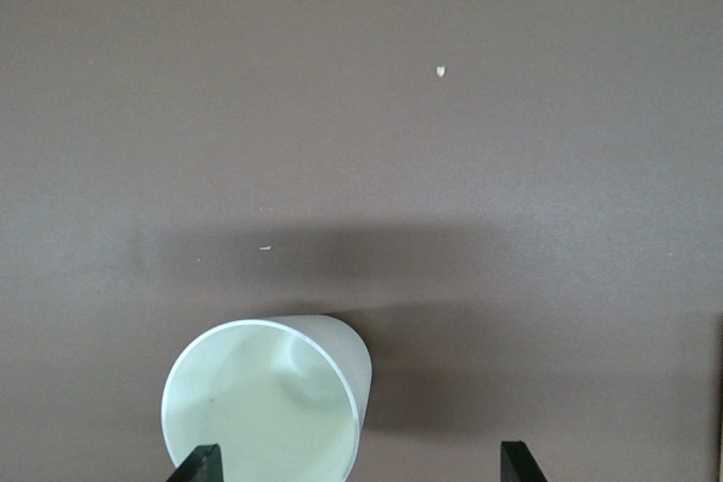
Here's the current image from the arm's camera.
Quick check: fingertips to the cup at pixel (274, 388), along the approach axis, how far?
The cup at pixel (274, 388) is 8.3 centimetres ahead.

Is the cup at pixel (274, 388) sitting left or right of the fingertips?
Should be left.

